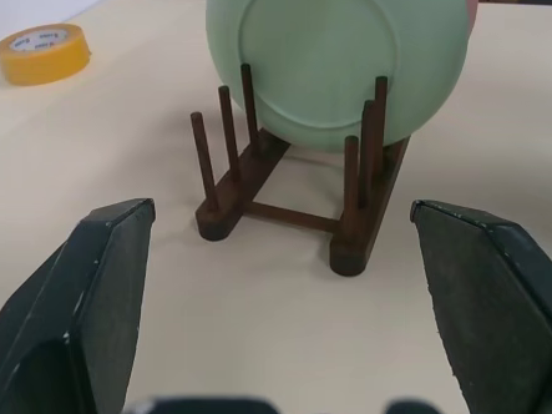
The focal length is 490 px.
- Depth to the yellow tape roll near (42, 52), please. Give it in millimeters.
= 530
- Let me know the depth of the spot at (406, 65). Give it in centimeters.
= 29.3
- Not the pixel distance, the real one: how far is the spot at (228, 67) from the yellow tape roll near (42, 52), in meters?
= 0.314
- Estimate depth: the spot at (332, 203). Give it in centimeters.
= 35.5
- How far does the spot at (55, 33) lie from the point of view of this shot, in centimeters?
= 57.4
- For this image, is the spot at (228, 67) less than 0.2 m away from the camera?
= no
